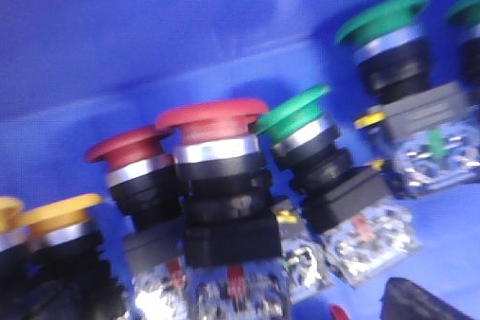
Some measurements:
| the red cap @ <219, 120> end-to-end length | 3.3 cm |
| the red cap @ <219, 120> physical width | 1.2 cm |
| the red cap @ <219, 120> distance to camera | 14.0 cm |
